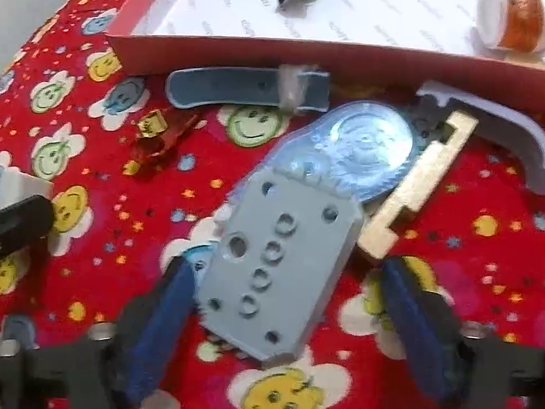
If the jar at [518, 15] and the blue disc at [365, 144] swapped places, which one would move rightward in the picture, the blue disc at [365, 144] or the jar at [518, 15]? the blue disc
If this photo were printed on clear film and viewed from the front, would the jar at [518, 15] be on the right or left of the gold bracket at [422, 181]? right
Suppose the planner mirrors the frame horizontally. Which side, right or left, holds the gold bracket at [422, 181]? left
